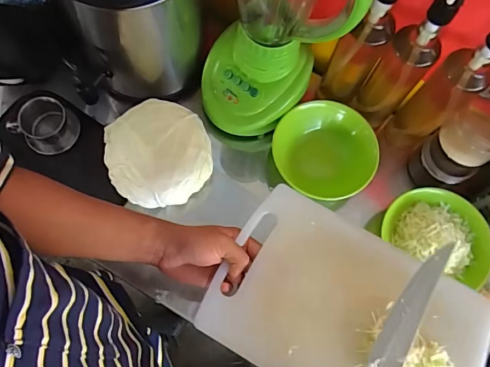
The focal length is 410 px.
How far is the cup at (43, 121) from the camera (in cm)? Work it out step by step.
Edges: (19, 102), (73, 147)
True size ≈ 11.8 cm
Apparent size = √((73 - 19)² + (147 - 102)²) = 70 px
Distance = focal length × true size / apparent size = 410 × 11.8 / 70 = 69.1 cm
